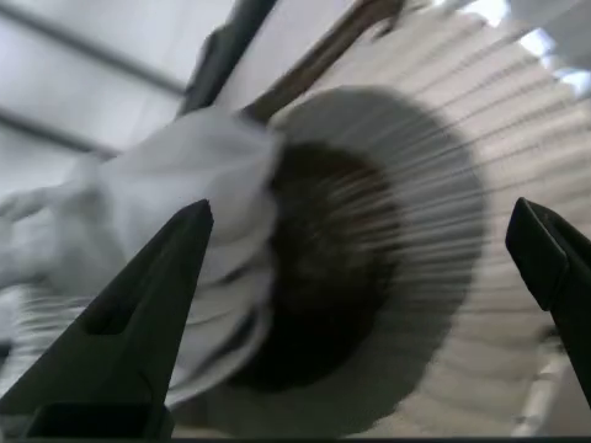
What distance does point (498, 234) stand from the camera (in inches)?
18.42

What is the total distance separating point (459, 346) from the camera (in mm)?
403

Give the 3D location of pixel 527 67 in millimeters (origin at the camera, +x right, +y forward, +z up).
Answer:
(219, 355, 146)

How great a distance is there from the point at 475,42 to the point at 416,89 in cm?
9.1

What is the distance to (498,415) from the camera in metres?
0.302

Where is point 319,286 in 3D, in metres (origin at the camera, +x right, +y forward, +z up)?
(0.044, 0.700, -0.113)

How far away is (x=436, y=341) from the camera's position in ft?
1.442

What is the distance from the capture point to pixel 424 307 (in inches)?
19.90

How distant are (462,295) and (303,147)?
0.297 meters

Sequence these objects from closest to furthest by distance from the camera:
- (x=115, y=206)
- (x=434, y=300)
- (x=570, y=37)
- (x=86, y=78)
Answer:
(x=115, y=206) < (x=434, y=300) < (x=86, y=78) < (x=570, y=37)

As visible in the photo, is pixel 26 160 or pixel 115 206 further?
pixel 26 160

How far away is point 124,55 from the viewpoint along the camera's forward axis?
631mm

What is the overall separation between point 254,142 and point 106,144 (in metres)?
0.481

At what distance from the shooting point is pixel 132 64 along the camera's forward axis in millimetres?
635

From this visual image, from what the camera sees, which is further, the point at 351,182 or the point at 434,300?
the point at 351,182

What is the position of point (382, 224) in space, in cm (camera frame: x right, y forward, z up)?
(14.4, 64.7, -0.4)

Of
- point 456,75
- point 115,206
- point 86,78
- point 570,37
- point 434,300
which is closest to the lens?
point 115,206

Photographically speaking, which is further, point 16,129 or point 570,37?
point 570,37

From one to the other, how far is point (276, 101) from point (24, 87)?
0.535m

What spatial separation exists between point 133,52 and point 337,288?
0.501 m

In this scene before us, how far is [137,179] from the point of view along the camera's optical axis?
206mm

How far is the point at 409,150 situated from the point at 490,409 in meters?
0.337

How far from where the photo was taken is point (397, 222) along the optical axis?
0.625m
